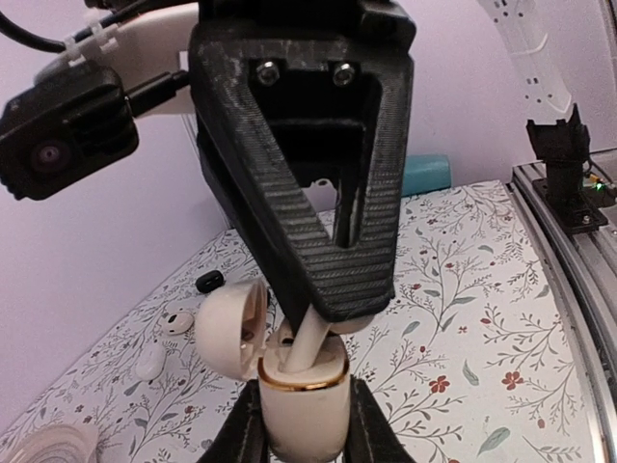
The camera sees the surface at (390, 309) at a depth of 360 millimetres.
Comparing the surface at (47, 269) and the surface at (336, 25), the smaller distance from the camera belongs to the surface at (336, 25).
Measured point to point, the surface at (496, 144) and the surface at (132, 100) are 703 millimetres apart.
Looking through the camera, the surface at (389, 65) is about 85 millimetres away.
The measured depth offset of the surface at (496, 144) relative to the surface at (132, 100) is 509 millimetres.
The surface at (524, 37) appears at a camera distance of 275 millimetres.
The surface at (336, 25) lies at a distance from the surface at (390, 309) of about 328 millimetres.
